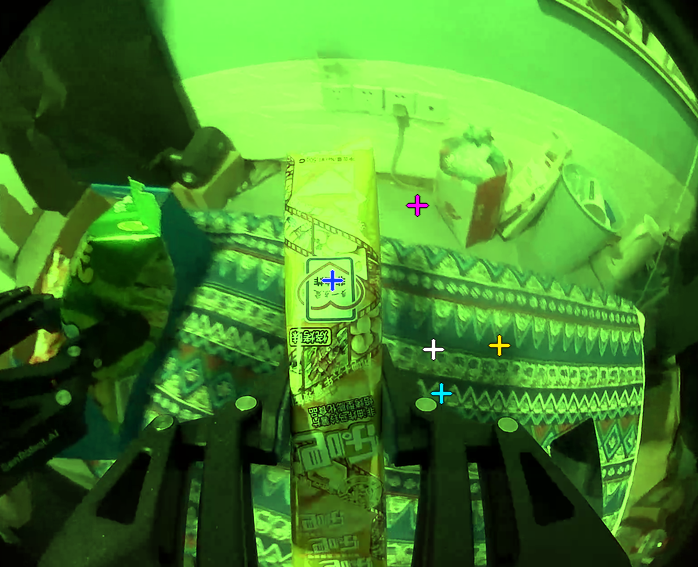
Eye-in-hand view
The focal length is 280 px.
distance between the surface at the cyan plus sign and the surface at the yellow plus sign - 82 mm
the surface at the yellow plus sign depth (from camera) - 262 mm
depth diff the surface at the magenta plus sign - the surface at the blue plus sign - 735 mm
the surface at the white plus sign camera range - 270 mm
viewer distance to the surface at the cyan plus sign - 252 mm
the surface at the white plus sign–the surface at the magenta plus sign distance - 658 mm
